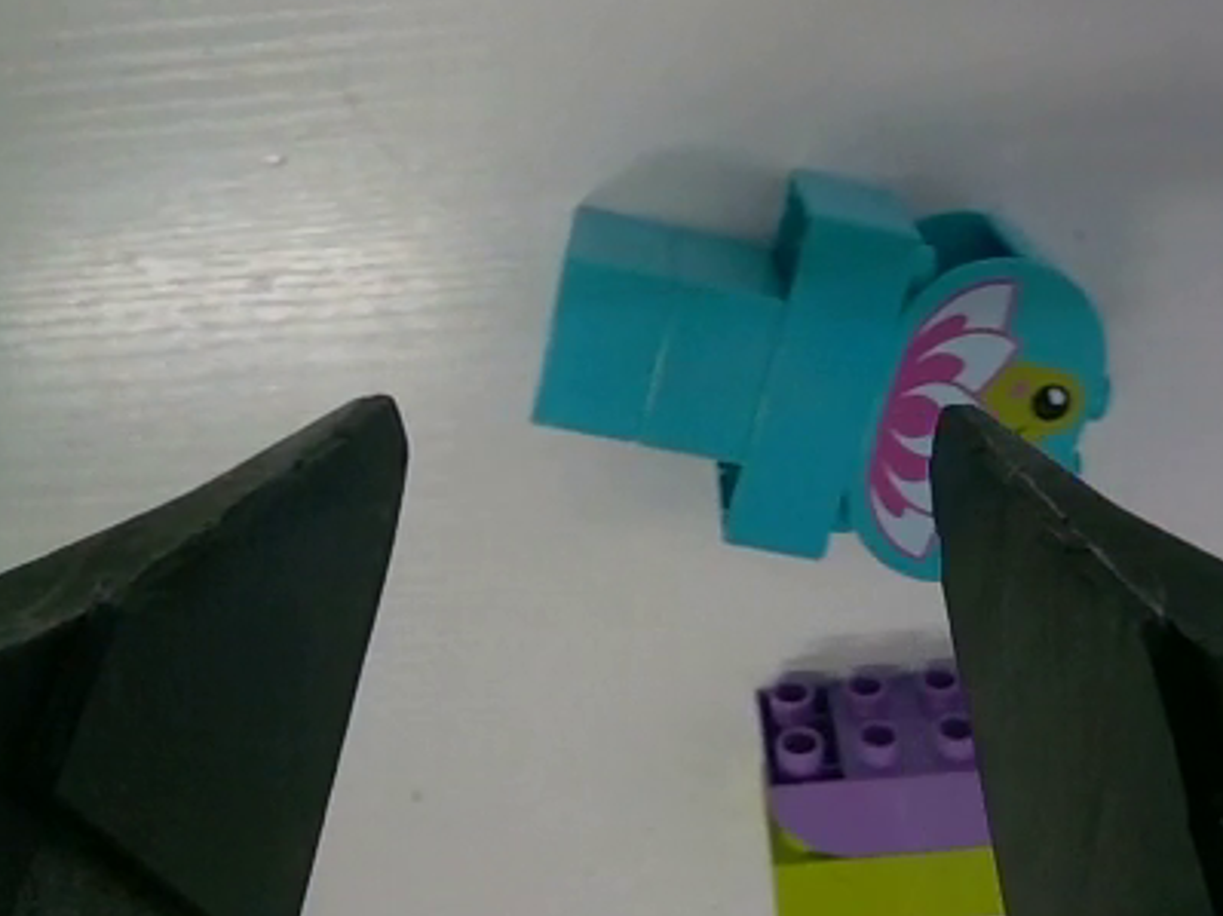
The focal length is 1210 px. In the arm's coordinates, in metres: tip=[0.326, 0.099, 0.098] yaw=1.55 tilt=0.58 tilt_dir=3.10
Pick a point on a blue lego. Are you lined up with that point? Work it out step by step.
Blue lego: at (798, 363)
Where the gripper would land: (673, 294)
Gap right in the picture ≈ 0.021 m
Gap up in the picture ≈ -0.013 m
Picture right, in the arm's axes = (cos(yaw), sin(yaw)) = (cos(1.55), sin(1.55)) = (0.021, 1.000)
Picture up, in the arm's axes = (-sin(yaw), cos(yaw)) = (-1.000, 0.021)
Move = gap right * picture right + gap up * picture up = 0.021 * (0.021, 1.000) + (-0.013) * (-1.000, 0.021) = (0.013, 0.021) m
Goal = tip + move = (0.326, 0.099) + (0.013, 0.021) = (0.339, 0.120) m
Length of the move = sqrt(0.013^2 + 0.021^2) = 0.025 m
Lined up (within 0.02 m)? 0.025 >= 0.02, so no
